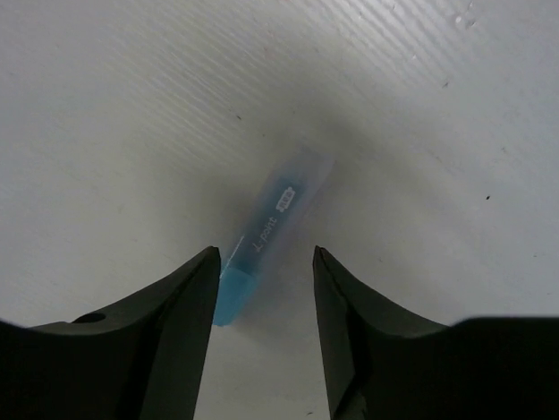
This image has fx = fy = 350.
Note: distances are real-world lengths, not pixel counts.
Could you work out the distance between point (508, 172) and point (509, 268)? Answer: 5cm
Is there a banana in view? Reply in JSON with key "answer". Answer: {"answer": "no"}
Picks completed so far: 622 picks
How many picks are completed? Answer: 622 picks have been completed.
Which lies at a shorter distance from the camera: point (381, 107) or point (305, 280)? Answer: Point (381, 107)
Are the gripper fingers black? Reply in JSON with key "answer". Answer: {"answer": "yes"}
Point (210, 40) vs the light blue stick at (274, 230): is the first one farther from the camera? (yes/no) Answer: No
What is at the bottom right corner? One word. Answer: Gripper
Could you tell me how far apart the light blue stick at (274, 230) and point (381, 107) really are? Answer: 8cm
